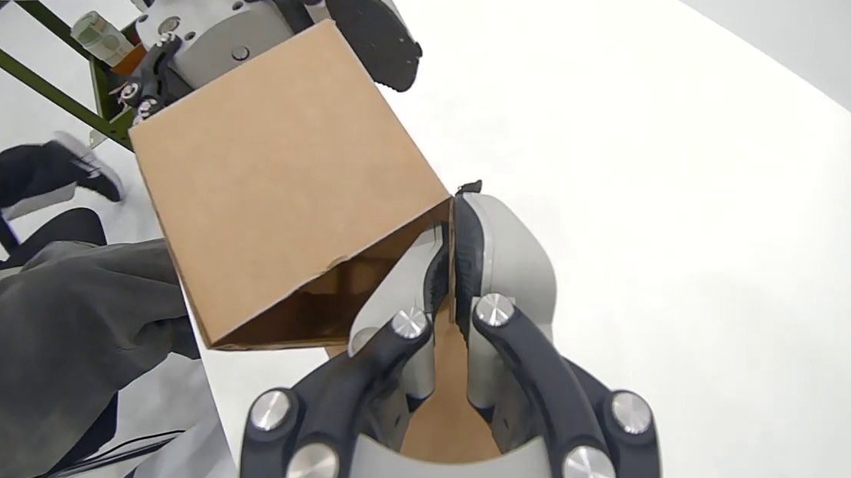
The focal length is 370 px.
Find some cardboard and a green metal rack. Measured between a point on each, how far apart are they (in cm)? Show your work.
Cardboard: at (290, 189), depth ≈ 11.2 cm
Green metal rack: at (113, 118), depth ≈ 69.4 cm
Gap in the image plane ≈ 70.3 cm
Depth gap = 69.4 − 11.2 = 58.2 cm
Straight-line distance = √(gap in the image plane² + depth gap²) = √(70.3² + 58.2²) = 91.3 cm
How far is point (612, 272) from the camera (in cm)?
29.2
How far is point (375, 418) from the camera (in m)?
0.073
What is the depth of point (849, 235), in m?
0.264
